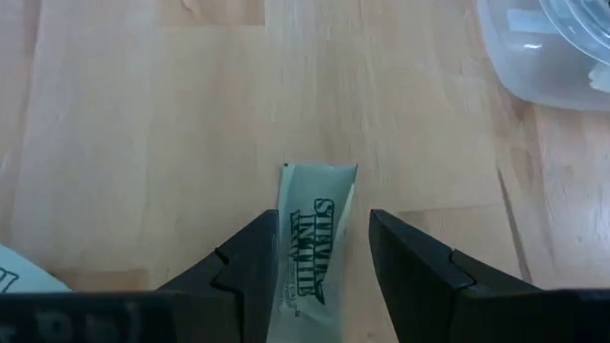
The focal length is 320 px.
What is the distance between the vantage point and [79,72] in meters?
0.119

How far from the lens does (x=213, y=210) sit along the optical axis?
112 mm

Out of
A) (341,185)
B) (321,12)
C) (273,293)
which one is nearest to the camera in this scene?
(273,293)

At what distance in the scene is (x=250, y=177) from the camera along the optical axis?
0.116 meters

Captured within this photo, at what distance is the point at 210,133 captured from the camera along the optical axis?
0.119 m

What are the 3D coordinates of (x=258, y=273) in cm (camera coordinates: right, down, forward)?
(-1.0, 2.2, 7.0)

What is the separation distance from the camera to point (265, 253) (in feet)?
0.249

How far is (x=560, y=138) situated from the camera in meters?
0.134

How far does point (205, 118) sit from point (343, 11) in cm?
7.4

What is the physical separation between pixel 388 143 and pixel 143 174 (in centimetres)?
9.0

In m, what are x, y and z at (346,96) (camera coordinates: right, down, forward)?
(0.016, -0.030, 0.129)

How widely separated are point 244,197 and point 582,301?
93 mm

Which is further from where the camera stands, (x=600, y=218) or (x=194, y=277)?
(x=600, y=218)

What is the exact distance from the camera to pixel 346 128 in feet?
0.411

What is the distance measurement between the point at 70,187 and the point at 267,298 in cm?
7.9

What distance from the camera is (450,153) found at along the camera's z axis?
0.417 feet

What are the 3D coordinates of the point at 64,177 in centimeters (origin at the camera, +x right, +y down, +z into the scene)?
(-8.2, 0.2, 10.9)

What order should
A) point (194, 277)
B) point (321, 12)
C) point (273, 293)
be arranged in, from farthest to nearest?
point (321, 12) → point (273, 293) → point (194, 277)

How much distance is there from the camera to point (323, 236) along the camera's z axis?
10.8 centimetres

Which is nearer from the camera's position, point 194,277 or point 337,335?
point 194,277

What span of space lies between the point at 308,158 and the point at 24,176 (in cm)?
9.7

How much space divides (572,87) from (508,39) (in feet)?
0.107

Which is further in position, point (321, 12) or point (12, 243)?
point (321, 12)
